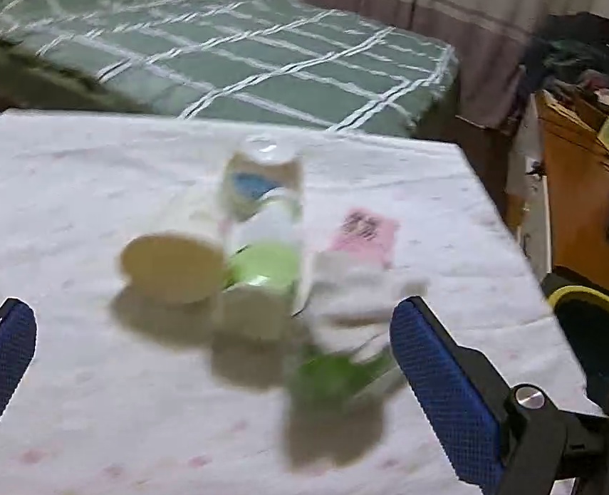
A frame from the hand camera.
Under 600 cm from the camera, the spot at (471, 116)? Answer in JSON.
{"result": true}

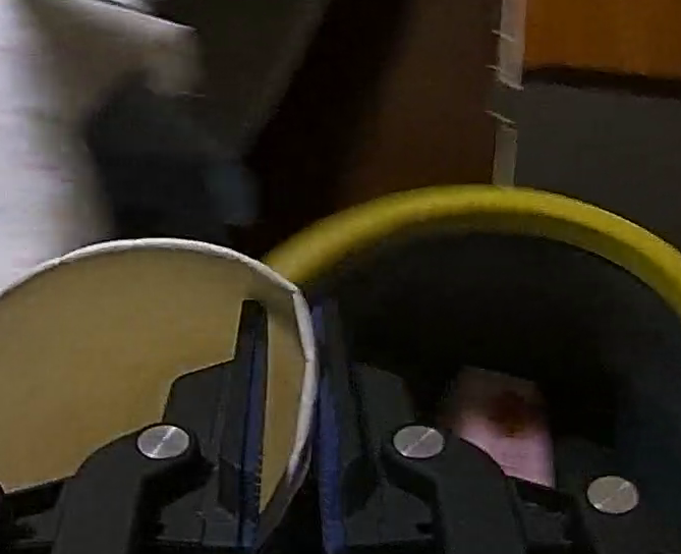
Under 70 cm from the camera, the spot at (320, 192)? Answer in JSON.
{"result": false}

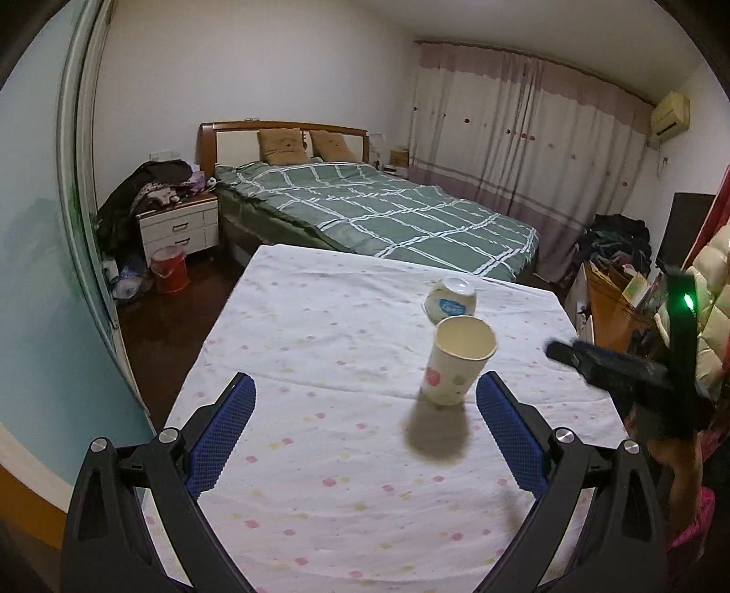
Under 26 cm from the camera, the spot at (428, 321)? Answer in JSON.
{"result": false}

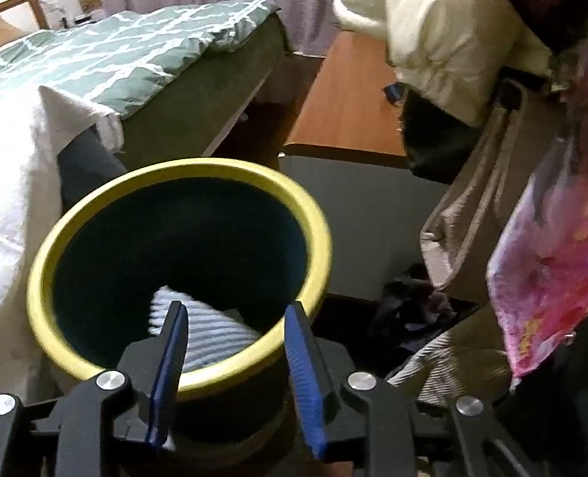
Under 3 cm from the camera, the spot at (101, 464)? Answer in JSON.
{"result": false}

